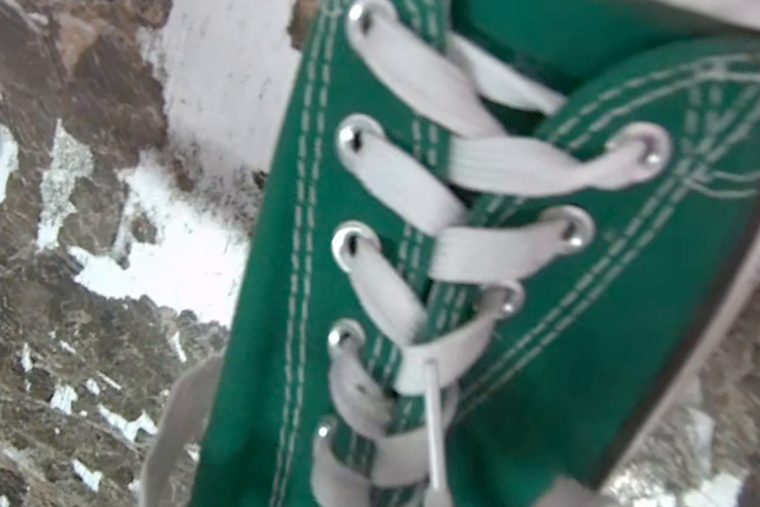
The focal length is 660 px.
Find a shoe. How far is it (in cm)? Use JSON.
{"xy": [582, 54], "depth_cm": 9.7}
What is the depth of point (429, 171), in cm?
10.4
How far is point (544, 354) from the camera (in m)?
0.117
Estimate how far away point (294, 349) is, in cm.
12.2
